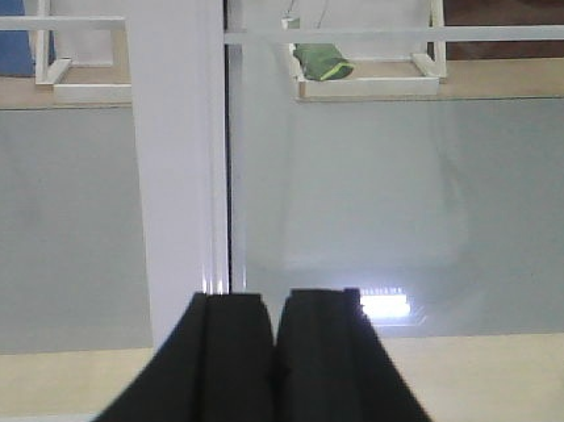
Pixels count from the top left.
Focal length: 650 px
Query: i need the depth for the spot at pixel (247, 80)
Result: ~58.1cm.
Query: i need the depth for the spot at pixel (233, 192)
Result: ~61.0cm.
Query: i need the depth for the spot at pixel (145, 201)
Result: ~61.4cm.
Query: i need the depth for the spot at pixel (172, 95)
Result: ~55.7cm.
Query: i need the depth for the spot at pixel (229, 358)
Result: ~9.4cm.
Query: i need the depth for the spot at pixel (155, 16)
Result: ~52.2cm.
